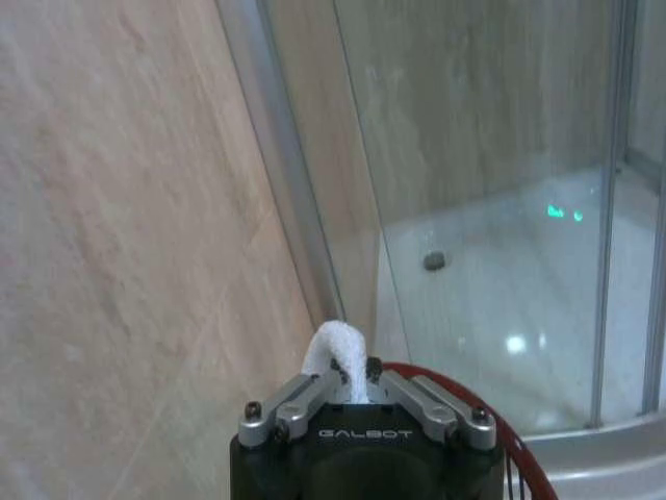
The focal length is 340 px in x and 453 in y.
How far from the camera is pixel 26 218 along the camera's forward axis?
0.450ft

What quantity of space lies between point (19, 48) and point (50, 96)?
0.016 meters

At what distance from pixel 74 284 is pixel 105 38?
4.20 inches

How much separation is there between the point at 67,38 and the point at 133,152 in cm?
4.8

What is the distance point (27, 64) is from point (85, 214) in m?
0.051

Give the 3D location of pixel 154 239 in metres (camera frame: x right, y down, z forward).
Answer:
(-0.109, -0.006, 0.201)

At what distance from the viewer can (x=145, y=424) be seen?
6.94 inches

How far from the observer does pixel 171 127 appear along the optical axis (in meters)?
0.229

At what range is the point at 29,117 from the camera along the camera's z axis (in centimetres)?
14.4

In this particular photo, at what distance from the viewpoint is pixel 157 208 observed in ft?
0.680

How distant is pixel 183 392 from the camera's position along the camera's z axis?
0.206m

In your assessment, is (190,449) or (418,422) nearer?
(418,422)

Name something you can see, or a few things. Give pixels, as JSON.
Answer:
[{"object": "towel", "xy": [338, 351]}]

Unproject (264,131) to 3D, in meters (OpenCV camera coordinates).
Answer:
(-0.076, -0.093, 0.349)

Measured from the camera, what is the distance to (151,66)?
22.0 cm

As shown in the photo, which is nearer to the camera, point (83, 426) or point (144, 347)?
point (83, 426)

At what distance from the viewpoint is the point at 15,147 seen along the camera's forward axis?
13.7cm

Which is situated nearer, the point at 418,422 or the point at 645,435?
the point at 418,422
